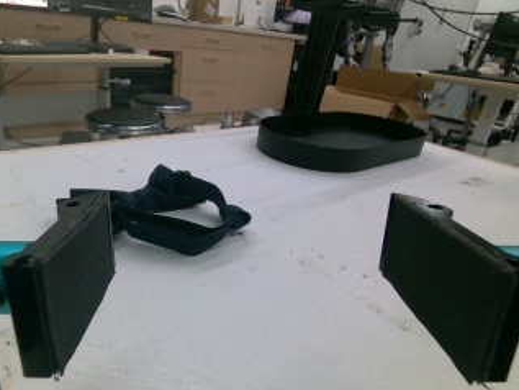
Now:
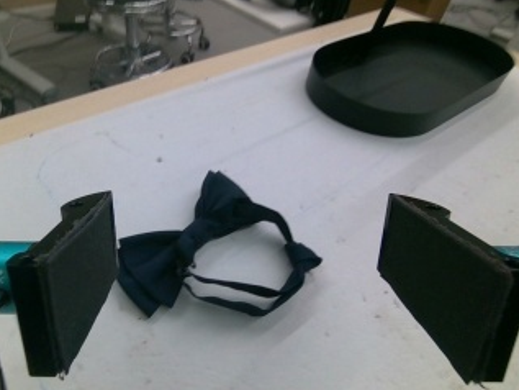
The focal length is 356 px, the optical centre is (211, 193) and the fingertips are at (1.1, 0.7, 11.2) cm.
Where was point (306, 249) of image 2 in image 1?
[237, 208]
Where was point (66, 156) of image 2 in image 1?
[41, 164]
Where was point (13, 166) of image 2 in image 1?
out of view
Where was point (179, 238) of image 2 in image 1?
[125, 195]
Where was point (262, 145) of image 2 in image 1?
[213, 169]
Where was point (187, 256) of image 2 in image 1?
[129, 205]
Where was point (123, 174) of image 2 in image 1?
[88, 176]
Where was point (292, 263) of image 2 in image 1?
[223, 219]
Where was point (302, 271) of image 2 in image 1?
[231, 222]
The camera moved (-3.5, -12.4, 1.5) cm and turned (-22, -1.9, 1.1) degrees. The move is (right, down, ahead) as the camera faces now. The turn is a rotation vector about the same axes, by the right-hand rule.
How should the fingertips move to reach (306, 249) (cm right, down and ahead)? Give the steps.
Same point in image 1: (237, 208)
Lens distortion: small
Without the rotation = (237, 208) rotated by (22, 1.9, -1.1) degrees = (250, 65)
Parallax in y = 65 − 249 = -184 px
Pixels from centre = 65 − 193 = -128 px
Depth = (focal length × move down − pixels from centre × move ahead) / parallax = (356 × (-12.4) − (-128) × 1.5) / (-184) = (-4414.4 − (-192)) / (-184) = -4222.4 / (-184) = 22.9 cm
Right of the camera = (x − centre x) × depth / focal length = (306 − 211) × 22.9 / 356 = 6.1 cm
Down from the camera = (y − centre y) × depth / focal length = (249 − 193) × 22.9 / 356 = 3.6 cm
Offset = (right, down, depth) − fingertips = (6.1, 3.6, 22.9) − (1.1, 0.7, 11.2) = (5.0, 2.9, 11.7) cm
If I closed now, would that point be between the fingertips? no
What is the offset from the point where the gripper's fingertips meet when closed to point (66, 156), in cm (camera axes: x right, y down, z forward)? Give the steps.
Same point in image 1: (41, 164)
Lens distortion: small
Without the rotation = (41, 164) rotated by (22, 1.9, -1.1) degrees = (35, 20)
Parallax in y = 20 − 156 = -136 px
Pixels from centre = 20 − 193 = -173 px
Depth = (focal length × move down − pixels from centre × move ahead) / parallax = (356 × (-12.4) − (-173) × 1.5) / (-136) = (-4414.4 − (-259.5)) / (-136) = -4154.9 / (-136) = 30.6 cm
Right of the camera = (x − centre x) × depth / focal length = (66 − 211) × 30.6 / 356 = -12.5 cm
Down from the camera = (y − centre y) × depth / focal length = (156 − 193) × 30.6 / 356 = -3.2 cm
Offset = (right, down, depth) − fingertips = (-12.5, -3.2, 30.6) − (1.1, 0.7, 11.2) = (-13.6, -3.9, 19.4) cm
If I closed now, would that point be between the fingertips? no
